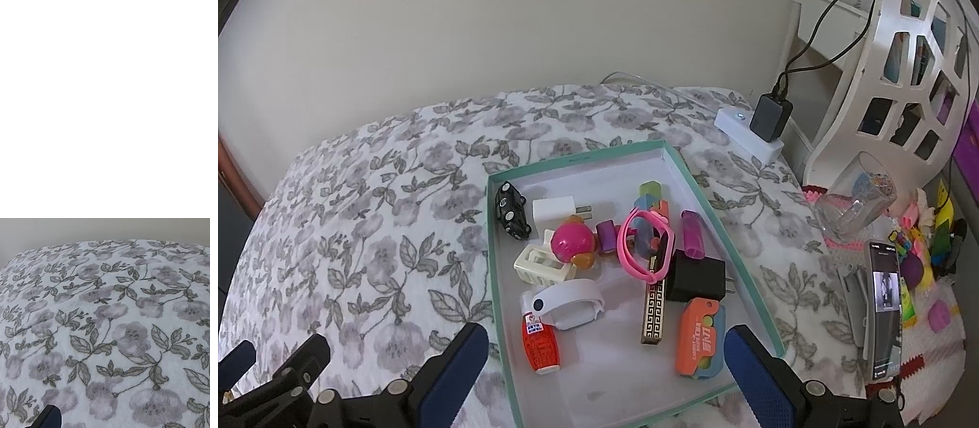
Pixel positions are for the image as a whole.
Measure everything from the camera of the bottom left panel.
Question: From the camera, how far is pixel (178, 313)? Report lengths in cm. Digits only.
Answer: 33.6

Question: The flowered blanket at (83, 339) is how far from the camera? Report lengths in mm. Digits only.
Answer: 350

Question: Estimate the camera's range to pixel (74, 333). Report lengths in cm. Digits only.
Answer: 36.6

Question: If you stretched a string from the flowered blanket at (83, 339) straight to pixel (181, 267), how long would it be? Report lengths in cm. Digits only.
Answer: 29.0

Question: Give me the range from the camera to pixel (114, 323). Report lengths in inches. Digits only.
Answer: 14.0

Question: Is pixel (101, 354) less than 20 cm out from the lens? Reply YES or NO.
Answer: NO

